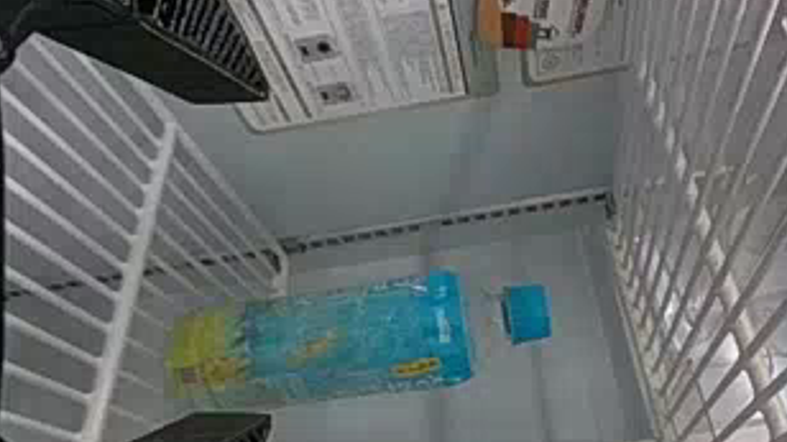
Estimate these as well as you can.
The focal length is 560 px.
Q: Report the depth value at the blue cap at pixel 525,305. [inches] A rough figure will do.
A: 12 in
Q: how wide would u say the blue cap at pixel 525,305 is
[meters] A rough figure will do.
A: 0.02 m
